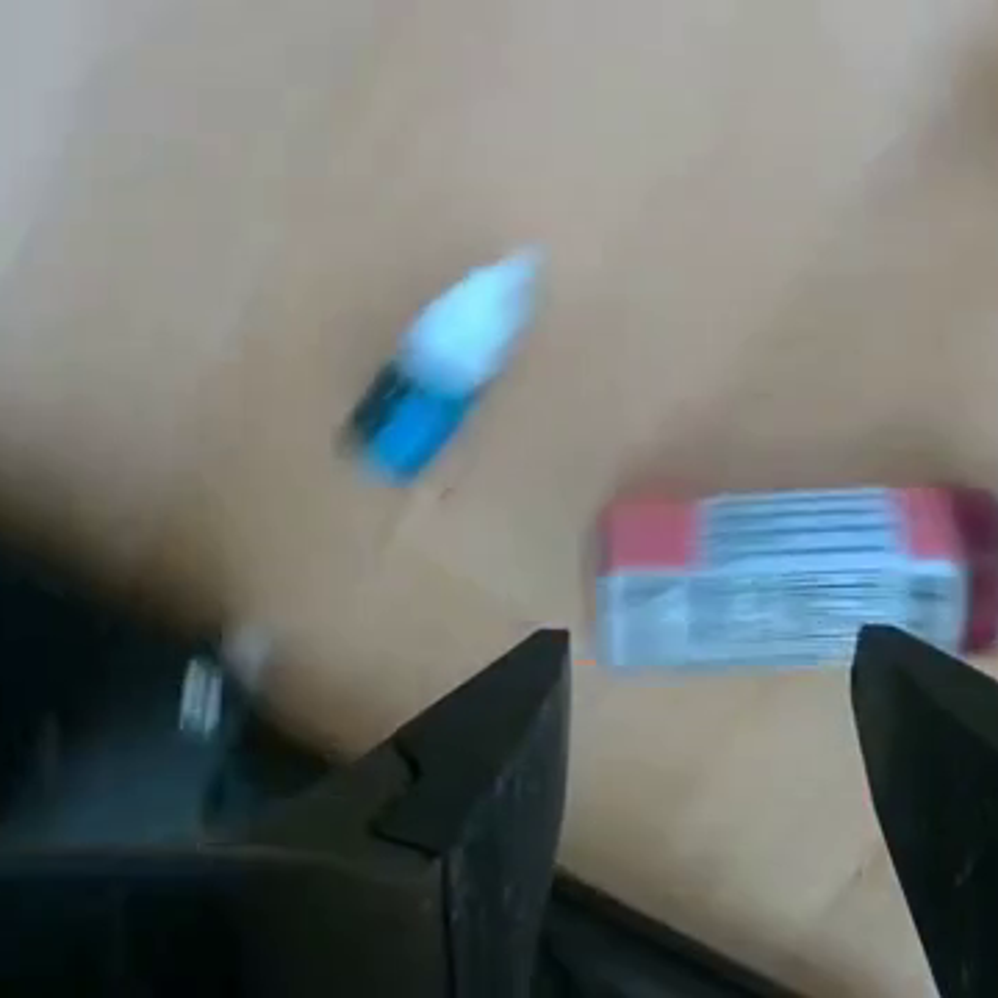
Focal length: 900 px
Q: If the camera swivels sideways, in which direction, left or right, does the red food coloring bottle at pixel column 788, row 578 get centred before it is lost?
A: Right
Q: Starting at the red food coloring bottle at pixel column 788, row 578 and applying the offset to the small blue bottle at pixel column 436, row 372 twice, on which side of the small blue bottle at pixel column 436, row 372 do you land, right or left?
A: Left
